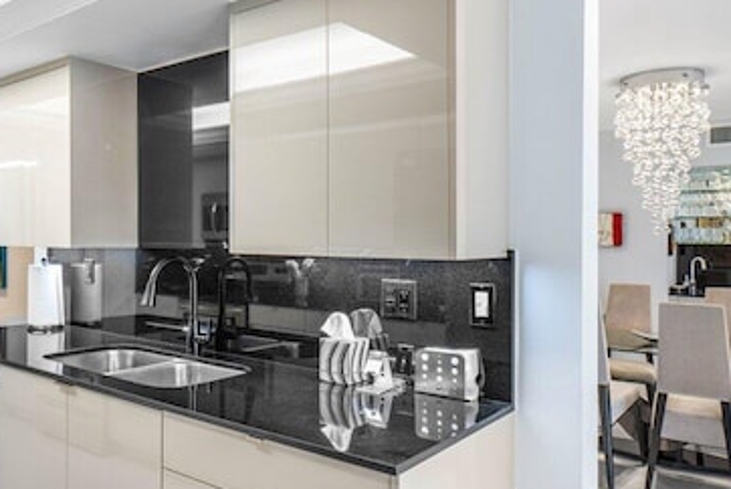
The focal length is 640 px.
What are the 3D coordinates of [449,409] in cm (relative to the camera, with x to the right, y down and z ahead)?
(23, 47, 183)

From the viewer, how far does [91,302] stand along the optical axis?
3.20 meters

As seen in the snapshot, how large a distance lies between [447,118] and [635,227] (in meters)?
5.75

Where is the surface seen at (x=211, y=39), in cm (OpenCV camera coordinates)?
(-63, -83, 255)

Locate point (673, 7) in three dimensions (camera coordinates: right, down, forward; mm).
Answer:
(1514, -1187, 3557)

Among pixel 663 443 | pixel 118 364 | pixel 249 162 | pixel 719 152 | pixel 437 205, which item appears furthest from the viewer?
pixel 719 152

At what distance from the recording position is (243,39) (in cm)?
214

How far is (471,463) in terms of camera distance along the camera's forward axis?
172 cm

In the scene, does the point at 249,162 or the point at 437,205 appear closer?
the point at 437,205

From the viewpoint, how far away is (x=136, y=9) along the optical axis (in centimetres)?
218

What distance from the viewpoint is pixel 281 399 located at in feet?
6.06

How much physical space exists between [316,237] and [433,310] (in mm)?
461

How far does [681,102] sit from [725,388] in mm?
2026

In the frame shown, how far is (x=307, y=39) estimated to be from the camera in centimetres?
200

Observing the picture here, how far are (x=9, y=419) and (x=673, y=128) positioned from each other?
4441 millimetres

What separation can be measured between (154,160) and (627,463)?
3521 millimetres

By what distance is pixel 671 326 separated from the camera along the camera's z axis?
3753 millimetres

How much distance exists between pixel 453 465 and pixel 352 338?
585 millimetres

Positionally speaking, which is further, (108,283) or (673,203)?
(673,203)

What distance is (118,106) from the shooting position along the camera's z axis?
2.86m

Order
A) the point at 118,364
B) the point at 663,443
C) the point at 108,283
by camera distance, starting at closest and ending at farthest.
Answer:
the point at 118,364 → the point at 108,283 → the point at 663,443

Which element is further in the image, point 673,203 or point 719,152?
point 719,152

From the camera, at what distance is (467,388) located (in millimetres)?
1926
